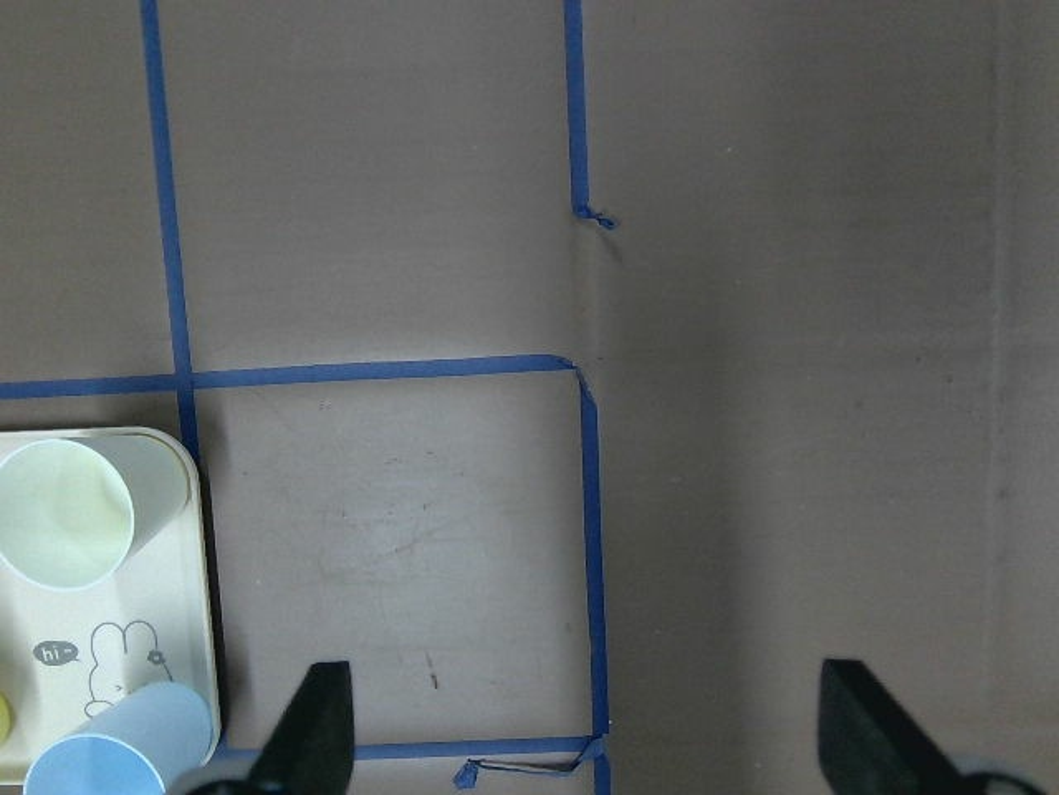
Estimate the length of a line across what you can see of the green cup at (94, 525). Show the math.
Physical span ≈ 7.6 cm
Edge pixels: (94, 438), (94, 585)
Span in the image = 585 - 438 = 147 px
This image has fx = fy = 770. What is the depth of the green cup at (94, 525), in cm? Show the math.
Distance from the camera = focal length * physical span / span in the image = 770 * 7.6 / 147 = 39.8 cm
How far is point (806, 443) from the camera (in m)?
0.455
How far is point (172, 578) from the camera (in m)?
0.472
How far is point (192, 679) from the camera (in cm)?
47.9
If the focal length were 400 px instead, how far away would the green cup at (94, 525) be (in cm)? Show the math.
Distance from the camera = focal length * physical span / span in the image = 400 * 7.6 / 147 = 20.7 cm
